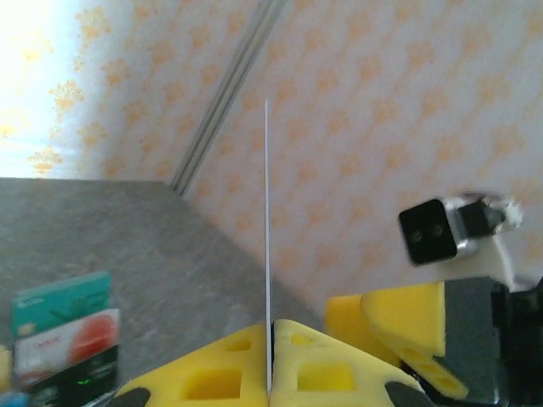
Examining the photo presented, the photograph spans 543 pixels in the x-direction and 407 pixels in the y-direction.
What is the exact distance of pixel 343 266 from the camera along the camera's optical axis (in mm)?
776

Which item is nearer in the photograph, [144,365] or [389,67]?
[144,365]

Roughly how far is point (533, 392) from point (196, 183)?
2.790 ft

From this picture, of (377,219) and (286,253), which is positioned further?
(286,253)

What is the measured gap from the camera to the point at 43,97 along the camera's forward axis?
23.04 inches

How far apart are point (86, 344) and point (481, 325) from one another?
0.318 meters

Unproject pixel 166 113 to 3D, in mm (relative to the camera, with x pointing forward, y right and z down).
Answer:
(804, -227, -195)

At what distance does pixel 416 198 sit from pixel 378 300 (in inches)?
22.71

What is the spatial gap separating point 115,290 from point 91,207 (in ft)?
0.694

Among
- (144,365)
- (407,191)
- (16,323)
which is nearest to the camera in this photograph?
(16,323)

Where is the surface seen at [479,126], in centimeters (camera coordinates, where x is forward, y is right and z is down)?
(65.3, 36.7, -13.7)

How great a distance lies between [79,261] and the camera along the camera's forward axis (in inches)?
20.94

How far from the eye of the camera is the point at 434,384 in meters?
0.179

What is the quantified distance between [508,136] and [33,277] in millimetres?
754

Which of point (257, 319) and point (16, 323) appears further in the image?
point (257, 319)

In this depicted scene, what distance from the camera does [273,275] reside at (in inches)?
31.94

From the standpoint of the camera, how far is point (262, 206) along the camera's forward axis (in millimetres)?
865

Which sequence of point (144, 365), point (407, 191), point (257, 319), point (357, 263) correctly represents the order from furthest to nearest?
point (357, 263), point (407, 191), point (257, 319), point (144, 365)

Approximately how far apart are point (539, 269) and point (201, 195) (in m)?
0.721

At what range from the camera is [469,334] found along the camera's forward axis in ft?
0.554

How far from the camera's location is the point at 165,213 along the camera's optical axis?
791 millimetres

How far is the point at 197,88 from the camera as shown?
0.827 meters

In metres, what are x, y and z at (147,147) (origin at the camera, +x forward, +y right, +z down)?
(0.822, -0.274, -0.125)
